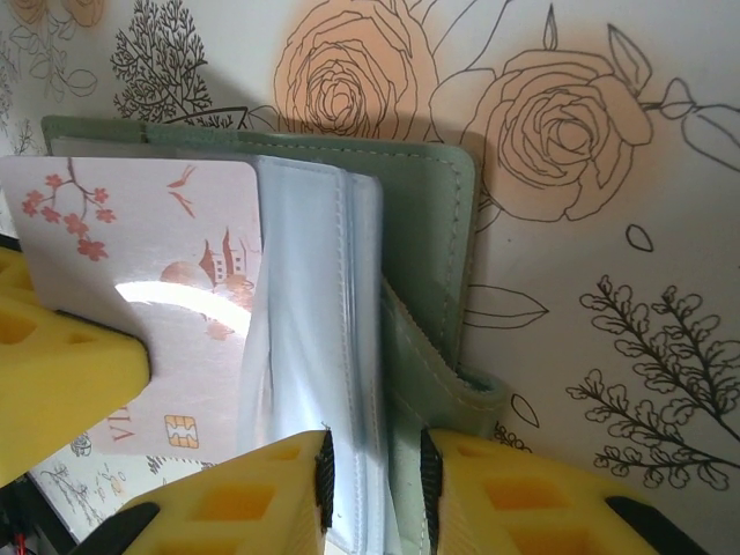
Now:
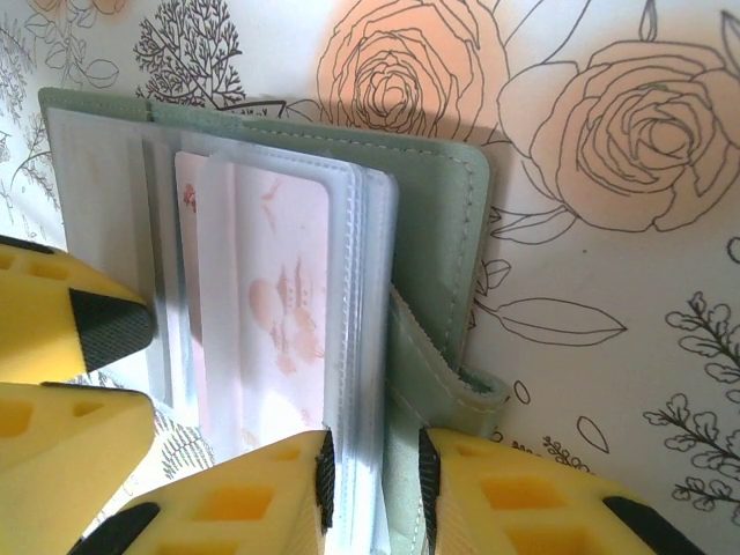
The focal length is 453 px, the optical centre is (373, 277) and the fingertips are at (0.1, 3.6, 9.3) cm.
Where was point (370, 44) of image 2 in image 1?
[319, 54]
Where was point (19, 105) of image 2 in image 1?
[5, 113]
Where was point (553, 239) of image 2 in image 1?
[482, 230]
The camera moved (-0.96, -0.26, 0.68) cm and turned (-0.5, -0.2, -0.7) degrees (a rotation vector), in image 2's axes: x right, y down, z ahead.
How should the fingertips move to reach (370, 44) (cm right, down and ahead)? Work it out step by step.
In image 1: (319, 54)
Lens distortion: small
Without the rotation = (319, 54) rotated by (0.5, 0.2, 0.7) degrees = (323, 49)
Parallax in x = 323 - 370 = -47 px
Pixels from centre = 323 - 373 = -50 px
Depth = (focal length · move right - pixels from centre · move ahead) / parallax = (453 · (-0.96) - (-50) · 0.68) / (-47) = (-434.88 - (-34)) / (-47) = -400.88 / (-47) = 8.5 cm
Right of the camera = (x - centre x) · depth / focal length = (370 - 373) · 8.5 / 453 = -0.1 cm
Down from the camera = (y - centre y) · depth / focal length = (44 - 277) · 8.5 / 453 = -4.4 cm
Offset = (right, down, depth) - fingertips = (-0.1, -4.4, 8.5) - (0.1, 3.6, 9.3) = (-0.2, -8.0, -0.8) cm
Between the fingers? no
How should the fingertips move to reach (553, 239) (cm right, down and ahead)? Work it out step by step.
In image 1: (482, 230)
Lens distortion: small
Without the rotation = (482, 230) rotated by (0.5, 0.2, 0.7) degrees = (484, 227)
Parallax in x = 484 - 553 = -69 px
Pixels from centre = 484 - 373 = 111 px
Depth = (focal length · move right - pixels from centre · move ahead) / parallax = (453 · (-0.96) - 111 · 0.68) / (-69) = (-434.88 - 75.48) / (-69) = -510.36 / (-69) = 7.4 cm
Right of the camera = (x - centre x) · depth / focal length = (553 - 373) · 7.4 / 453 = 2.9 cm
Down from the camera = (y - centre y) · depth / focal length = (239 - 277) · 7.4 / 453 = -0.6 cm
Offset = (right, down, depth) - fingertips = (2.9, -0.6, 7.4) - (0.1, 3.6, 9.3) = (2.8, -4.2, -1.9) cm
Between the fingers? no
